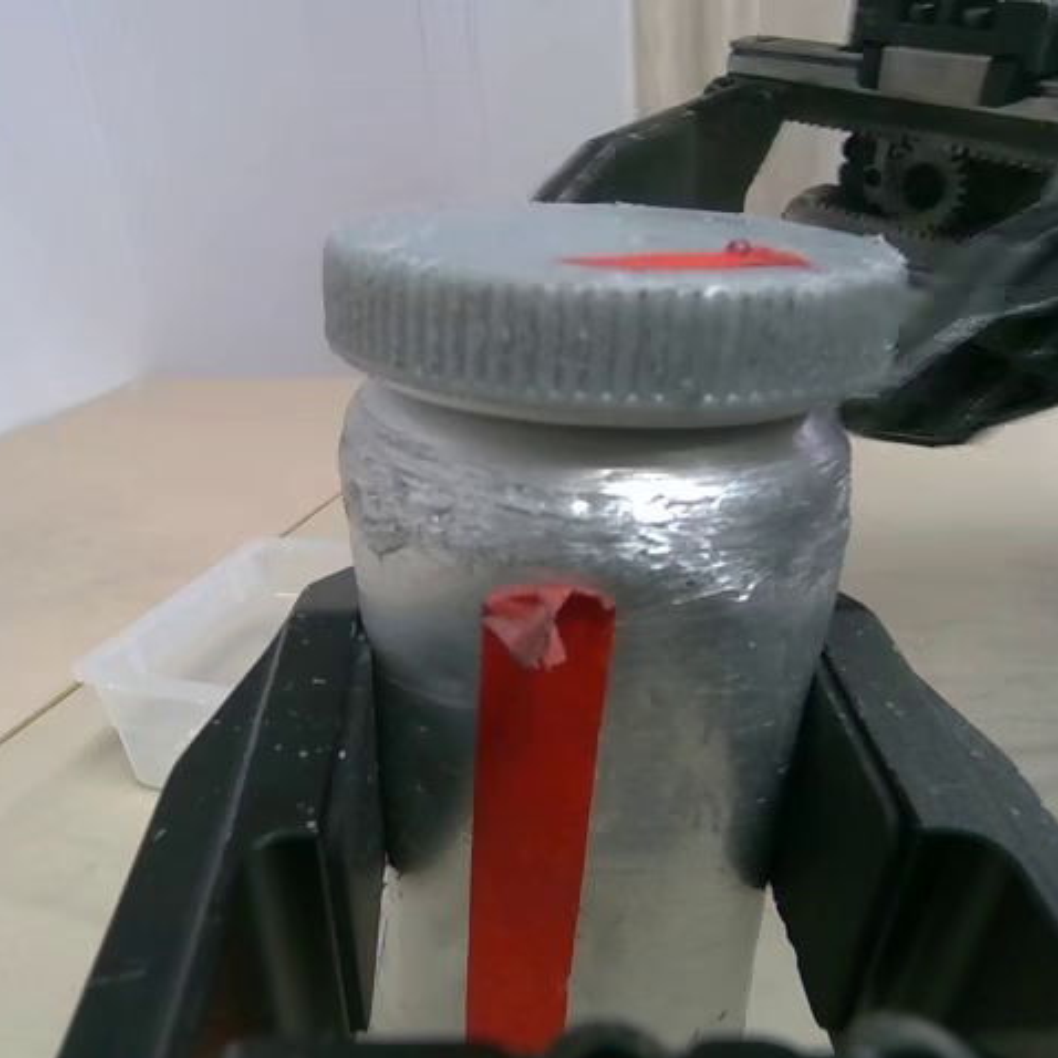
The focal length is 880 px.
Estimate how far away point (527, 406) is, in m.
0.058
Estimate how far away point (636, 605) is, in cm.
6.1
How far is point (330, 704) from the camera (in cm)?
6.9
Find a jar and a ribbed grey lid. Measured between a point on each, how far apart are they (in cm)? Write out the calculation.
Jar: pixel (594, 408), depth ≈ 5.8 cm
Ribbed grey lid: pixel (541, 310), depth ≈ 5.6 cm
Gap across the image ≈ 0.7 cm
Depth gap = 5.8 − 5.6 = 0.2 cm
Total distance = √(gap across the image² + depth gap²) = √(0.7² + 0.2²) = 0.7 cm
